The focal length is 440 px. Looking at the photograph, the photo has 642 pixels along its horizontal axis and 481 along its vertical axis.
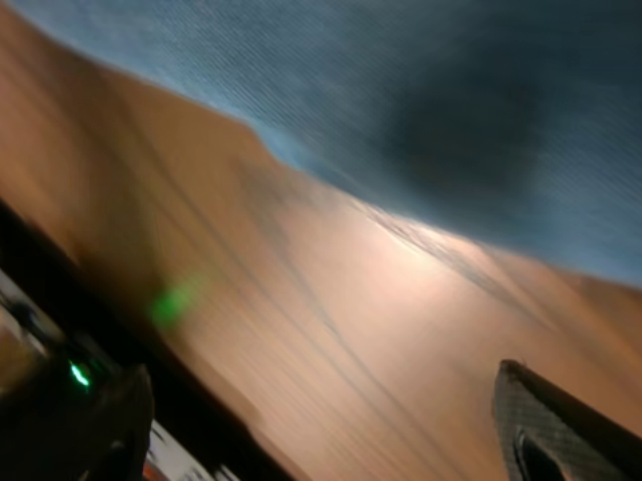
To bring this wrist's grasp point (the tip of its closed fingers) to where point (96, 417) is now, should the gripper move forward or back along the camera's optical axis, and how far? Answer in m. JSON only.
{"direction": "back", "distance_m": 0.023}

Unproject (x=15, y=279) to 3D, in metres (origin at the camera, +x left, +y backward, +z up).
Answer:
(0.191, -0.268, -0.025)

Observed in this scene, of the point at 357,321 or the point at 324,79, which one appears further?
the point at 357,321

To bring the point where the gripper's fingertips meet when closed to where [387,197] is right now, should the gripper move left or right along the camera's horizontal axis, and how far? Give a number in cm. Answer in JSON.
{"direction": "right", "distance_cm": 2.0}

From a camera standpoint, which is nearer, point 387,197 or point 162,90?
point 387,197

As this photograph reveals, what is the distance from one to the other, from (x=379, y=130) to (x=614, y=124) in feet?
0.18

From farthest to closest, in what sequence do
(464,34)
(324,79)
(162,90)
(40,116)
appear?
1. (40,116)
2. (162,90)
3. (324,79)
4. (464,34)

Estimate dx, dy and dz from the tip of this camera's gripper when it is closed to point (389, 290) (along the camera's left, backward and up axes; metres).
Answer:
(-0.023, -0.050, 0.018)

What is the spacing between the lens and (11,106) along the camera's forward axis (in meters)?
0.21

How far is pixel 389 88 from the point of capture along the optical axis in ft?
0.36

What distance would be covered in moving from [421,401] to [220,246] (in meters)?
0.10

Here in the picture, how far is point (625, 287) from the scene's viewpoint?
0.345 ft

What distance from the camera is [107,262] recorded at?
9.66 inches

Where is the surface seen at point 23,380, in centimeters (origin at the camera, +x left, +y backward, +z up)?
(18.4, -26.6, -8.7)

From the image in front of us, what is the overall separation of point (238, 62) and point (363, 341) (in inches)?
4.20

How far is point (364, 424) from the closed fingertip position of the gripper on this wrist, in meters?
0.11

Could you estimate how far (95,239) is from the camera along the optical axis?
238mm

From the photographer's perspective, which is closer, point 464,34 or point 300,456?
point 464,34

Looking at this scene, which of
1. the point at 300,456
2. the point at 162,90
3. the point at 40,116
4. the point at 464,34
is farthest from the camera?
the point at 300,456

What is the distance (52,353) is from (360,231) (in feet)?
0.78

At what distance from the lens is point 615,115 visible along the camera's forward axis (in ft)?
0.29

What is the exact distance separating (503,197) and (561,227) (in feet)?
0.05

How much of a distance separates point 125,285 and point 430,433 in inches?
7.09

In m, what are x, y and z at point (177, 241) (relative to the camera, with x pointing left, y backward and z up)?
(0.065, -0.197, 0.000)

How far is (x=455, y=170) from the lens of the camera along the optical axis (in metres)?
0.11

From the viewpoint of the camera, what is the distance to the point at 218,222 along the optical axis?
174mm

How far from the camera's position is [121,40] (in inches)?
5.96
